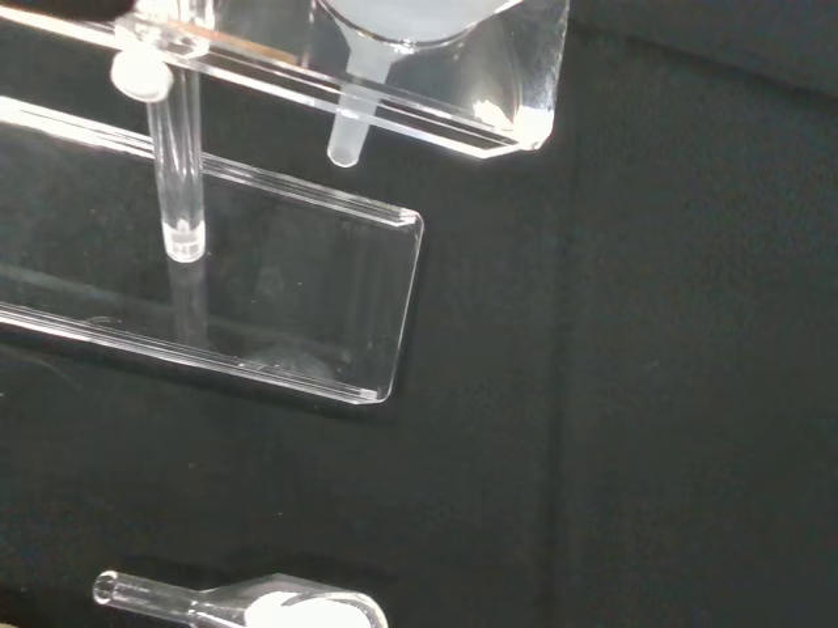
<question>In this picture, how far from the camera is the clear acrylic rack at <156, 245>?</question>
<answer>Somewhere near 34.3 centimeters.</answer>
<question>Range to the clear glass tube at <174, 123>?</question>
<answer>Depth: 25.2 centimeters.</answer>
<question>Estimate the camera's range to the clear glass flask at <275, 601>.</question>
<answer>The camera is 28.9 centimeters from the clear glass flask at <275, 601>.</answer>
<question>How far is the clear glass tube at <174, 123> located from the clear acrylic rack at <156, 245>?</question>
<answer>roughly 10.3 centimeters</answer>
